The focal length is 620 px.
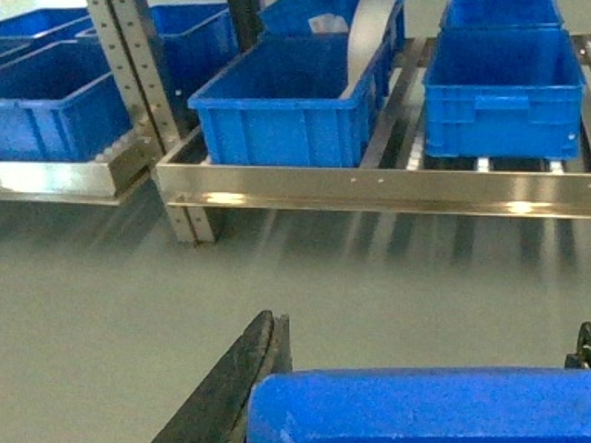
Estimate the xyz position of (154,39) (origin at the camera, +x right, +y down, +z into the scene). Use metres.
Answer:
(-0.307, -0.403, 1.395)

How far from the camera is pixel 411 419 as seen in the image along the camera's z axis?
6.4 cm

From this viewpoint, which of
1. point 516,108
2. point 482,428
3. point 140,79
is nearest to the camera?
point 482,428

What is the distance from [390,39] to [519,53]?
356mm

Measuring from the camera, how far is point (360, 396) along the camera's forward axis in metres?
0.07

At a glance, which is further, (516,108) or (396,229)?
(396,229)

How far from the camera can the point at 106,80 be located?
154.5 cm

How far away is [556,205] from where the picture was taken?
1.17 metres

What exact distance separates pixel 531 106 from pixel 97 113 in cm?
100.2

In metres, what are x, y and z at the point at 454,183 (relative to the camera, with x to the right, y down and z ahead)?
(0.318, -0.075, 1.214)

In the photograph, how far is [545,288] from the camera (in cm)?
141.5

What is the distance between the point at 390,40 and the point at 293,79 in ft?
0.96

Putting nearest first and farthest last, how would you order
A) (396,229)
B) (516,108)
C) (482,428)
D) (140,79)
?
(482,428) → (516,108) → (140,79) → (396,229)

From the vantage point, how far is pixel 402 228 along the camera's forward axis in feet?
5.50

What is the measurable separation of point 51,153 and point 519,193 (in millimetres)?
1078

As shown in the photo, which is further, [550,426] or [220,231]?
[220,231]

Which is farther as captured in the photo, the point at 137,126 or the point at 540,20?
the point at 540,20

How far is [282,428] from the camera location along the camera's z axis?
0.224 feet

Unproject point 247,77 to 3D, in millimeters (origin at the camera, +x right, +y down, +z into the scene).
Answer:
(-118, -358, 1551)

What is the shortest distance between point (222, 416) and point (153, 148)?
1536 millimetres

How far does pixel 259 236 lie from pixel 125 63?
23.53 inches

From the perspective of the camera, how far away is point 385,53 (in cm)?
154.5

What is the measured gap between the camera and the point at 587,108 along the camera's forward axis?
1.39 metres
